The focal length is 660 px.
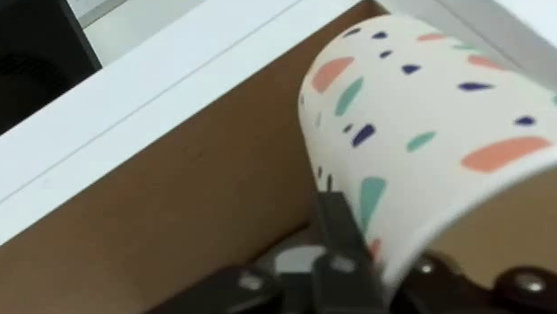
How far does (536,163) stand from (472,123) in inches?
0.85

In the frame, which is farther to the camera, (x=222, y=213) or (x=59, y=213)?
(x=222, y=213)

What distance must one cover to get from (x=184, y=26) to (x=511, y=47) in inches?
5.52

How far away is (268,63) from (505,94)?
6.09 inches

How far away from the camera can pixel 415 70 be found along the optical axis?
170 millimetres

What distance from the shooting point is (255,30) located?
11.67 inches

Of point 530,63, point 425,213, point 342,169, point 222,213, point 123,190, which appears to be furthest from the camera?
point 222,213

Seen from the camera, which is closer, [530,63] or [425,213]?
[425,213]

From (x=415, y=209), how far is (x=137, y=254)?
22.7cm

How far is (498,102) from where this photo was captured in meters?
0.142

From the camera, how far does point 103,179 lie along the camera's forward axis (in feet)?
0.894

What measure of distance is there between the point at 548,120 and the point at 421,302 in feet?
0.144

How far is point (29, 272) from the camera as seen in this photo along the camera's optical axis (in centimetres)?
28.6

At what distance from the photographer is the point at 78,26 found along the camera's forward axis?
482 mm

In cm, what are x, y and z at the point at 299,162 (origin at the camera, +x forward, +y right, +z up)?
(36.6, 1.1, -0.3)

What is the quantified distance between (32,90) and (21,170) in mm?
231

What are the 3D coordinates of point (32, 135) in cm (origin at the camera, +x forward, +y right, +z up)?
(28.5, -10.9, 1.0)

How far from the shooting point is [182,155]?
11.61 inches

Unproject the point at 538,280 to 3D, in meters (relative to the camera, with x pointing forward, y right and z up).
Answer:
(0.125, 0.048, -0.023)

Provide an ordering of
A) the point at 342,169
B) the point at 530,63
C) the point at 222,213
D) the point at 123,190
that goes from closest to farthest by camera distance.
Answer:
the point at 342,169, the point at 530,63, the point at 123,190, the point at 222,213

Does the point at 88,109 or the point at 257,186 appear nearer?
the point at 88,109

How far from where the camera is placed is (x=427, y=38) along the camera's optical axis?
0.626ft

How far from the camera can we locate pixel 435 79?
0.530 ft
